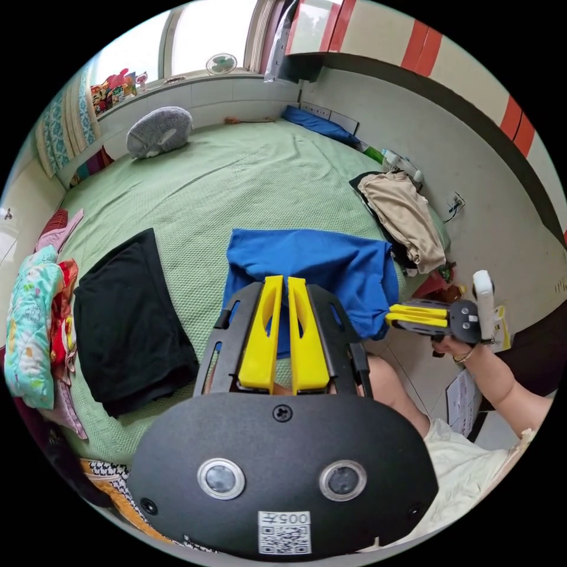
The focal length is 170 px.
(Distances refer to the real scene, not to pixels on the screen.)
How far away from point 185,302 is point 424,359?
153.3cm

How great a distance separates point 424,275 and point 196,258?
2.803ft

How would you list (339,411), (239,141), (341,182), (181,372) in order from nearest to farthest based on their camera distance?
1. (339,411)
2. (181,372)
3. (341,182)
4. (239,141)

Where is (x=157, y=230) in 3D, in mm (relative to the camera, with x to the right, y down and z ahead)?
(-406, -184, 413)

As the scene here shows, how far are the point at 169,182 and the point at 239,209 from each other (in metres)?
0.410

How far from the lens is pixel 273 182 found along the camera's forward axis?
0.571 metres

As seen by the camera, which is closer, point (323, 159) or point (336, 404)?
point (336, 404)

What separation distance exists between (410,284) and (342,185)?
0.493 meters

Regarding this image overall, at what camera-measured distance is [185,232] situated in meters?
0.423

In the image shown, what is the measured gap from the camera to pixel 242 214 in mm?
485

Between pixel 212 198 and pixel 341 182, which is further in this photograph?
pixel 341 182

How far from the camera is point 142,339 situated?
0.861 ft

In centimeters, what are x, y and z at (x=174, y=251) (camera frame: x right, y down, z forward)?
(-30.8, -10.2, 39.3)

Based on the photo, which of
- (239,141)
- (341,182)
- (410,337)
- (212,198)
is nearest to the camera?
(212,198)

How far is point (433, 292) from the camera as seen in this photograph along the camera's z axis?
39.74 inches

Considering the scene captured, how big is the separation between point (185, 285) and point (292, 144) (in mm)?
1018

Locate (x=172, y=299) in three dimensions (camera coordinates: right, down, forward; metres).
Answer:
(-0.275, 0.027, 0.347)

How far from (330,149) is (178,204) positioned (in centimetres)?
98.8

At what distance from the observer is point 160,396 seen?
239 millimetres

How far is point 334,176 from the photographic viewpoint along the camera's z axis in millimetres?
650

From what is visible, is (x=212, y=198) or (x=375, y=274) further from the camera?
(x=212, y=198)

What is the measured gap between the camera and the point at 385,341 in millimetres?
954

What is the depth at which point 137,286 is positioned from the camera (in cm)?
30.2
